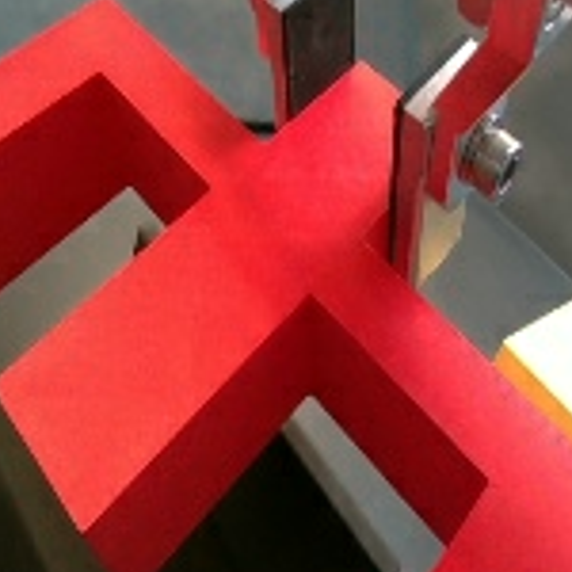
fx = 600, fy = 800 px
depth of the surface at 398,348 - 4.3 inches.
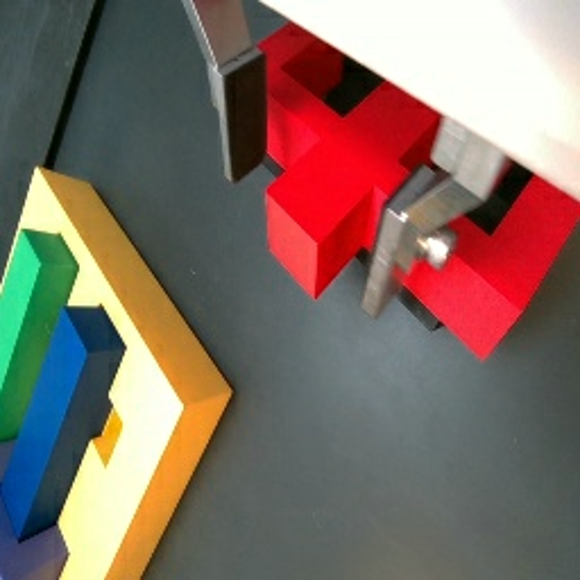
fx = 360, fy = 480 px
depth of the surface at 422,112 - 6.5 inches.
